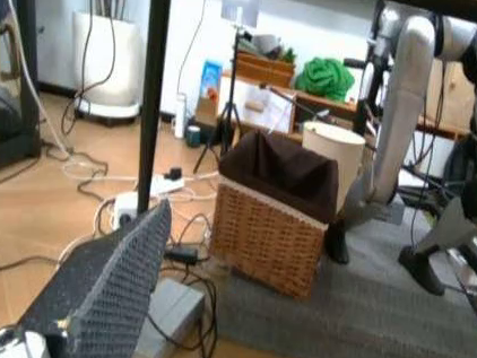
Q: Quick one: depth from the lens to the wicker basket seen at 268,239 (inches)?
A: 38.8 inches, roughly.
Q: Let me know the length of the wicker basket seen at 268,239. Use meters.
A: About 0.293 meters, I think.
